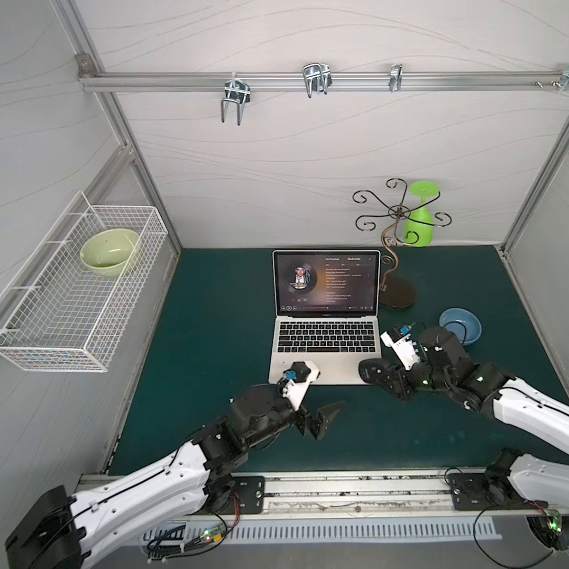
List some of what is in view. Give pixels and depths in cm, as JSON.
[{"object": "metal hook", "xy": [568, 78], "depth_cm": 78.4}, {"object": "aluminium top rail", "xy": [89, 81], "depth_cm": 78.5}, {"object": "white wire basket", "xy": [72, 302], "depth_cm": 69.9}, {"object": "dark metal cup stand", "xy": [397, 293], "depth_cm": 110.6}, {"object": "small metal hook", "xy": [395, 77], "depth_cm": 80.6}, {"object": "green plastic goblet", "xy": [417, 227], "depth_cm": 98.0}]
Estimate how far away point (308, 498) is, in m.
0.76
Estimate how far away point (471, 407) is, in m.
0.58
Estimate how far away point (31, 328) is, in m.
0.62
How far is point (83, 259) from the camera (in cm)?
69.0
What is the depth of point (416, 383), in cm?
70.5
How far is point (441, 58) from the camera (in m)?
0.82
